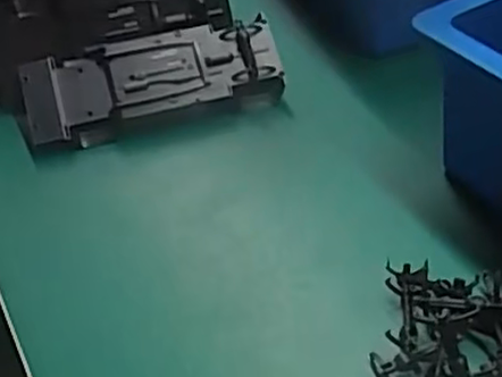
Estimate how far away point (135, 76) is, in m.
0.56
